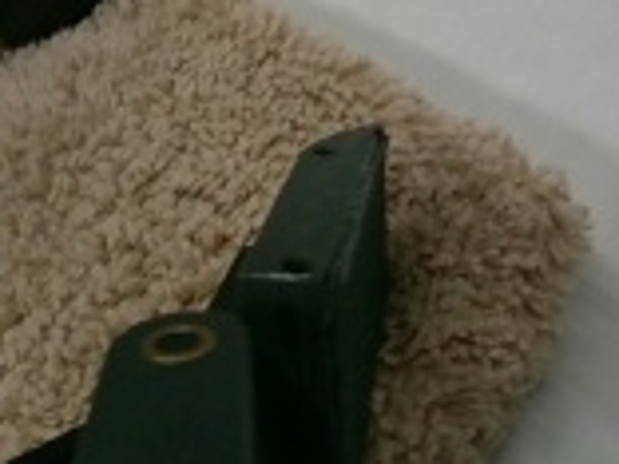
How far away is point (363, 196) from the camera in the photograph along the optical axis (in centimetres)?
8.1

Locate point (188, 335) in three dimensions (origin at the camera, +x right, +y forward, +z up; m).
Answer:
(-0.009, 0.071, -0.008)

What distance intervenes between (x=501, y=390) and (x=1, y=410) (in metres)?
0.05

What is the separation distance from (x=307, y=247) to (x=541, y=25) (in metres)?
0.08

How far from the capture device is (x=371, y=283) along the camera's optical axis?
84 mm

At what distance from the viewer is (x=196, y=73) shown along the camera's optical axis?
0.401 feet

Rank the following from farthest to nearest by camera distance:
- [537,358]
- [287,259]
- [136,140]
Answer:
[136,140] → [537,358] → [287,259]

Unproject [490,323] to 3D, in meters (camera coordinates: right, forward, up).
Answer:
(0.019, 0.092, -0.010)

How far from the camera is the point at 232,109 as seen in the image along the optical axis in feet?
0.38

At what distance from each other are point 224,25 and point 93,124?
0.02m

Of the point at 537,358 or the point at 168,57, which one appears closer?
the point at 537,358

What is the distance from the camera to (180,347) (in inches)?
2.77

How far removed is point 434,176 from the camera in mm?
97

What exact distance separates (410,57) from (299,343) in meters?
0.08

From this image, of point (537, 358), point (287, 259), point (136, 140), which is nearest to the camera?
point (287, 259)

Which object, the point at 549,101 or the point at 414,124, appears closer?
the point at 414,124

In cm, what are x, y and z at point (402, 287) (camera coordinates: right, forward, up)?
(1.0, 9.5, -0.6)

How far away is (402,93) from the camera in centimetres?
10.6

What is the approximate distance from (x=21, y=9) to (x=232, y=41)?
0.04 metres

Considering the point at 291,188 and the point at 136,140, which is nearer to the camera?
the point at 291,188

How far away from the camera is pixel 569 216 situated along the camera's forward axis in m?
0.09

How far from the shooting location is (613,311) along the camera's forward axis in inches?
4.40
